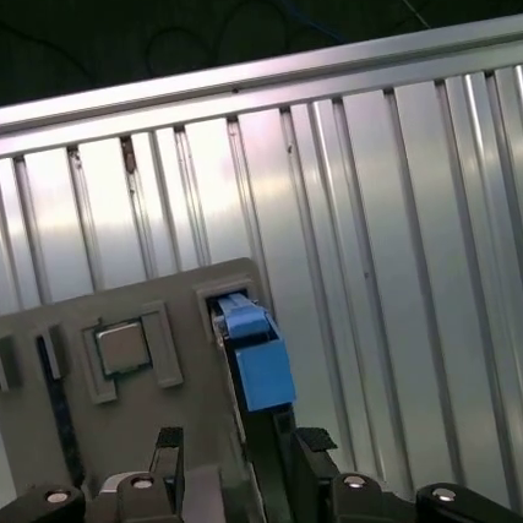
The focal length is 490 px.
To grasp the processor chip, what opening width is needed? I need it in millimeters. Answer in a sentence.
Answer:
That'd be about 33 millimetres.
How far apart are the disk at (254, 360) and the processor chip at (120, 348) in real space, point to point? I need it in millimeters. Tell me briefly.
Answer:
About 163 millimetres apart.
